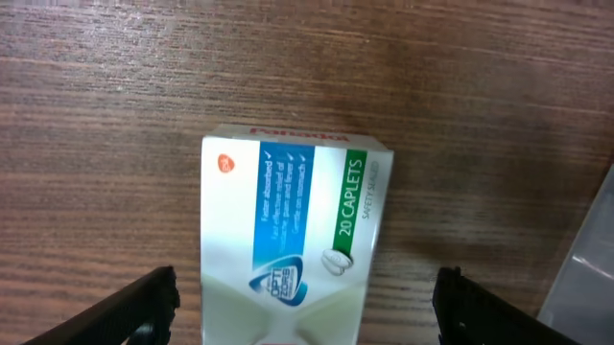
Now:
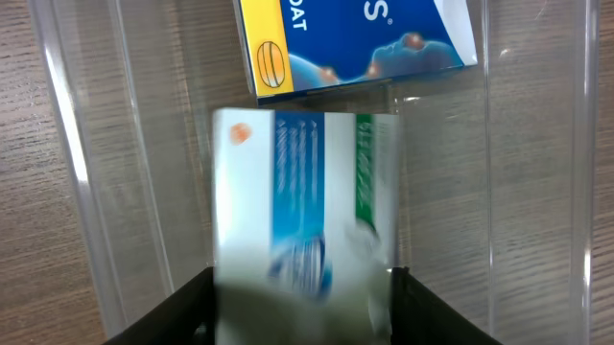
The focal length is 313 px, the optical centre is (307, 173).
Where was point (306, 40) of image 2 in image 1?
out of view
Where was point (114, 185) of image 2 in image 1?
[531, 57]
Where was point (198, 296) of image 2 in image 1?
on the gripper
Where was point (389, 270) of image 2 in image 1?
moved
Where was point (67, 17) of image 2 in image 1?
out of view
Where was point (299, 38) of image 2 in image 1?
out of view
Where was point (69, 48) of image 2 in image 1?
out of view
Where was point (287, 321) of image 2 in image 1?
moved
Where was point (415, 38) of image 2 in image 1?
out of view
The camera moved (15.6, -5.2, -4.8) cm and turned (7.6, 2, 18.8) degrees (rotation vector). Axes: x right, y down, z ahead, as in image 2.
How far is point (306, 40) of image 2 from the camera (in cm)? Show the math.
In image 1: out of view, so can't triangulate
Estimated depth: about 9.7 cm
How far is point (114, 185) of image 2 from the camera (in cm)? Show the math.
In image 1: (531, 57)
Lens distortion: small
Corrected for the turn = (531, 57) rotated by (-7.6, -2, -18.8) degrees = (465, 45)
Disparity in x = 465 - 114 = 351 px
Pixels from centre = 465 - 307 = 158 px
Depth = (focal length * move right - pixels from centre * move ahead) / disparity = (313 * 15.6 - 158 * (-4.8)) / 351 = (4882.8 - (-758.4)) / 351 = 5641.2 / 351 = 16.1 cm
